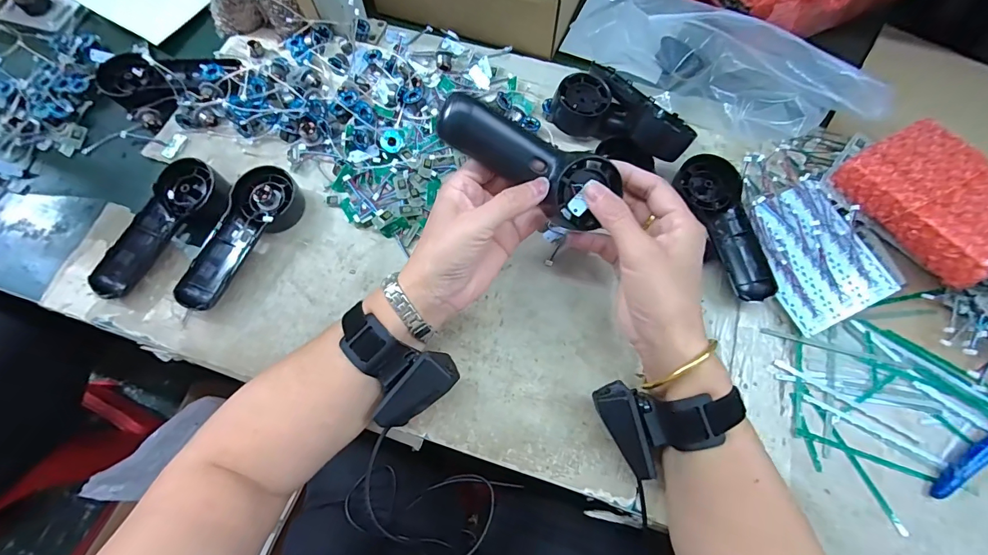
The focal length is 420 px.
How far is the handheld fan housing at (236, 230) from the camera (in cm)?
40.3
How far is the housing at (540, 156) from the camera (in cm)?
32.3
